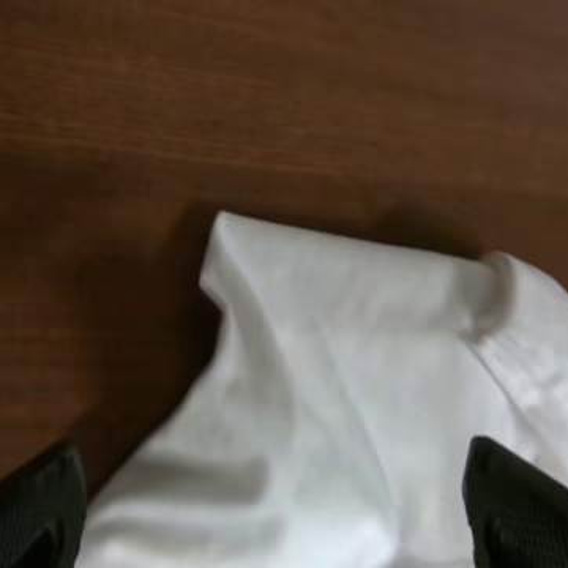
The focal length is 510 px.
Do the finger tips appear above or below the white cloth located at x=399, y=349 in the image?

Below

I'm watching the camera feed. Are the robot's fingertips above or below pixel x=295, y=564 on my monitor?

Above

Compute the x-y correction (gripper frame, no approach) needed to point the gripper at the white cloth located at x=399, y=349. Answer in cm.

Right: 4.0 centimetres and down: 2.1 centimetres

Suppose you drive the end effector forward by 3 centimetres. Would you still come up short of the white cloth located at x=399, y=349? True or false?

True

